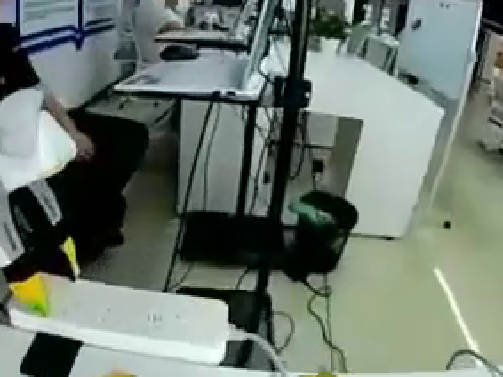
Would the power strip sit on the left once the photo is rotated through 180 degrees?
A. no
B. yes

A

Should the camera swing left or right to bring the power strip toward the centre of the view?
A. left
B. right

A

